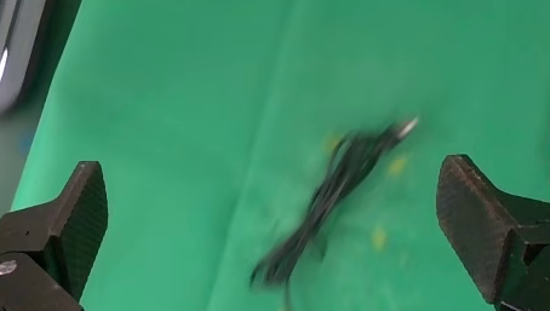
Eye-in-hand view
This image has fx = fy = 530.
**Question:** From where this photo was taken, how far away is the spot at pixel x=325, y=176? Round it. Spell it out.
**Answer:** Forty-one centimetres.

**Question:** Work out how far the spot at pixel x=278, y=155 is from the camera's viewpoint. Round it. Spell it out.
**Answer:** Forty-one centimetres.

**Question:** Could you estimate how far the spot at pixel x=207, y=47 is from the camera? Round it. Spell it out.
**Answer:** Forty centimetres.

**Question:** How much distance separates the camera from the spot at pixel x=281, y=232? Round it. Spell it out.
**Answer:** Forty-one centimetres.

